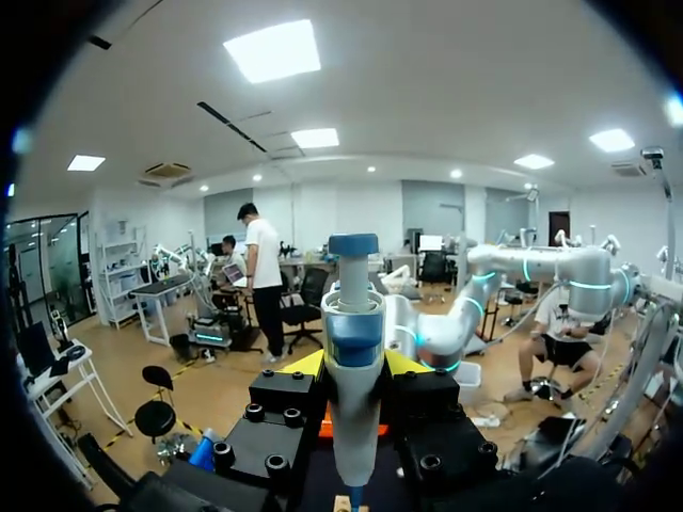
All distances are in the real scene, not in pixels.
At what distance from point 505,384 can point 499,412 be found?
41.3cm

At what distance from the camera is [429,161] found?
3.539m

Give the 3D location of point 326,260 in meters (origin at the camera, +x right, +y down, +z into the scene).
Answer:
(-0.472, -0.101, 4.093)

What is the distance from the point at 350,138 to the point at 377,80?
4.701ft

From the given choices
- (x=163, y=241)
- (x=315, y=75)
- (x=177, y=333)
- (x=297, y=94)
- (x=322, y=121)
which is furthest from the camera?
(x=163, y=241)

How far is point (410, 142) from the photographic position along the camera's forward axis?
2966 millimetres

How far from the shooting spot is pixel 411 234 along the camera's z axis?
17.301 ft

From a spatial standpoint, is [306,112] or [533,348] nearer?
[533,348]

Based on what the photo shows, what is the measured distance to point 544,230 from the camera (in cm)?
469.9

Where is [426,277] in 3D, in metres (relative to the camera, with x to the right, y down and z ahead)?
(1.338, 0.207, 3.942)

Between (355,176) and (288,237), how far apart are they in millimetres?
2162

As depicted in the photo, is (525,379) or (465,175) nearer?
(525,379)

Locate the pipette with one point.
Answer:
(352,320)

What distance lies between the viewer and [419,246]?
16.816 feet

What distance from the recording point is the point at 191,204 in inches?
191.29

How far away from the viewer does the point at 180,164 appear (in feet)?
8.649

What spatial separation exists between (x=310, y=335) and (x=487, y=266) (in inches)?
91.02

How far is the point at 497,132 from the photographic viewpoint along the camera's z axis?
2.109 meters
